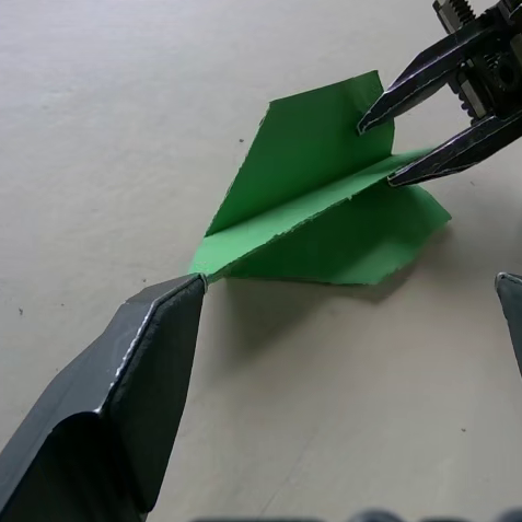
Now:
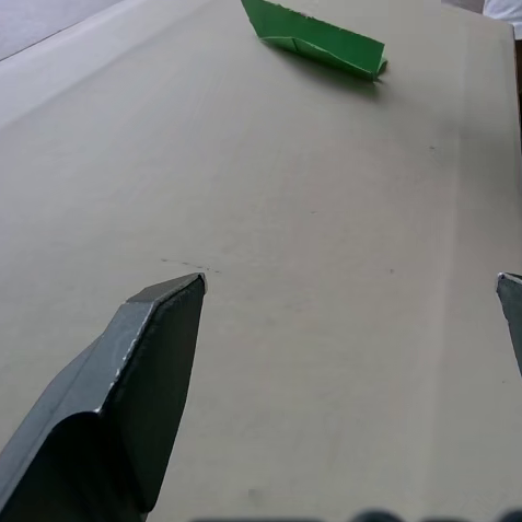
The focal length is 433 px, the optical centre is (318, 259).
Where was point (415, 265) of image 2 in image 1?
[493, 182]
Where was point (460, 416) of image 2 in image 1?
hidden
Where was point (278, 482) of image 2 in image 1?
[356, 307]
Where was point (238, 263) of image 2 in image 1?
hidden
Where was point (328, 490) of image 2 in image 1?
[398, 328]
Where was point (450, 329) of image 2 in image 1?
[517, 242]
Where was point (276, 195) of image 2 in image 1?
hidden
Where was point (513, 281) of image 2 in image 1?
on the gripper
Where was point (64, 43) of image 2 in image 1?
out of view
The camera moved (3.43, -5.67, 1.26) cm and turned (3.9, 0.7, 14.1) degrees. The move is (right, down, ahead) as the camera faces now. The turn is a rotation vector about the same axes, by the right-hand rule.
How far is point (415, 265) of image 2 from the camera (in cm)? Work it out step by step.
Match in image 1: (493, 182)
Lens distortion: small
Corrected for the turn = (493, 182) rotated by (-3.9, -0.7, -14.1) degrees = (465, 173)
Shift in y = 173 - 265 = -92 px
Pixels from centre = 173 - 259 = -86 px
Depth = (focal length * move down - pixels from centre * move ahead) / shift = (433 * (-5.67) - (-86) * 1.26) / (-92) = (-2455.11 - (-108.36)) / (-92) = -2346.75 / (-92) = 25.5 cm
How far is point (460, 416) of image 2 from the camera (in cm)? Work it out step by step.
Match in image 1: hidden, so can't triangulate
Depth ≈ 19.4 cm
